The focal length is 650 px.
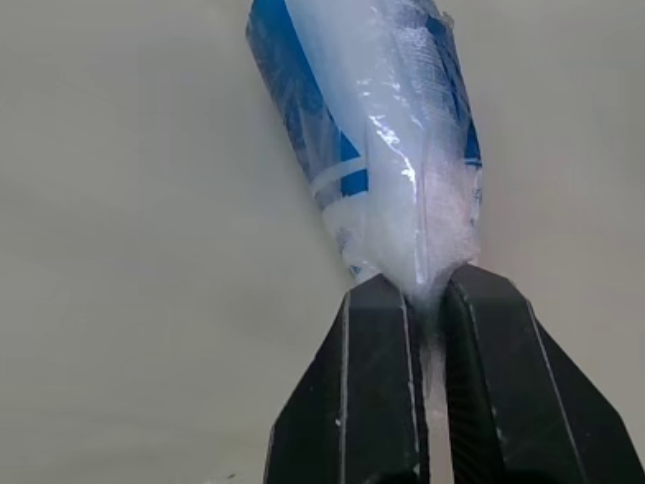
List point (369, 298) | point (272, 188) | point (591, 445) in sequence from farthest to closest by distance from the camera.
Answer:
point (272, 188) → point (369, 298) → point (591, 445)

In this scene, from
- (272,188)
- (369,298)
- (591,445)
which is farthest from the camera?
(272,188)

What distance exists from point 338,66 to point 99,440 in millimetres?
70

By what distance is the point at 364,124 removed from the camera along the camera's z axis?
101 millimetres

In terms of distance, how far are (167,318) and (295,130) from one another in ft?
0.126

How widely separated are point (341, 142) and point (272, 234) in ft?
0.069

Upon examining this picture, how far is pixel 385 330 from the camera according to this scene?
0.258ft

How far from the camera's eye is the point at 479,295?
3.30 inches

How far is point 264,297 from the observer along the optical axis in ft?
0.356

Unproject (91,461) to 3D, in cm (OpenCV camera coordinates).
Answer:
(-3.5, 3.3, 9.8)

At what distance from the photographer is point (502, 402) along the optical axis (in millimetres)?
65

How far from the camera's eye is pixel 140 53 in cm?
11.9

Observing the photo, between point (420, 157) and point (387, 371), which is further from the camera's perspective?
point (420, 157)

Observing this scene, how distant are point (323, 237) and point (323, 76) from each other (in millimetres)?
27

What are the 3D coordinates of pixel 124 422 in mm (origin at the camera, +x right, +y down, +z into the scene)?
(-31, 28, 100)

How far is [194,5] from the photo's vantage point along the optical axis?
0.123 meters

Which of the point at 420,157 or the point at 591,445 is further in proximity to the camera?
the point at 420,157

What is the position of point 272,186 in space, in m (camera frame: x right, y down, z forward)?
(-0.009, -0.010, 0.115)

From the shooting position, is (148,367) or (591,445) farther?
(148,367)

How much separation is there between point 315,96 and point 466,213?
3.2cm

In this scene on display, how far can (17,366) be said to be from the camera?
0.100 m

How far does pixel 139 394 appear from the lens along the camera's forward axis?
4.00 inches

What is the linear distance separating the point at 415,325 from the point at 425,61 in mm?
48
